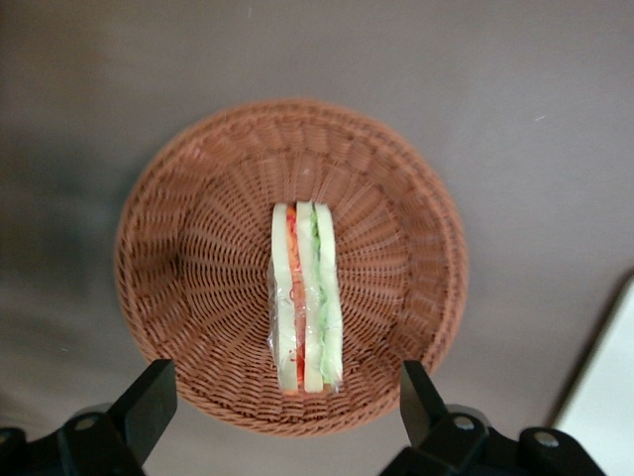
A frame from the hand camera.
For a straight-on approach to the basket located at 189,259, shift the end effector 11 cm to the left and 0 cm up.
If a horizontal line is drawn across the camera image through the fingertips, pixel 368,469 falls below it.
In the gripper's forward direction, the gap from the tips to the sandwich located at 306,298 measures 12 cm.
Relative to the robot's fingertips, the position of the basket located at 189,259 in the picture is higher.
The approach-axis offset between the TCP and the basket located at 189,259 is 20 cm.
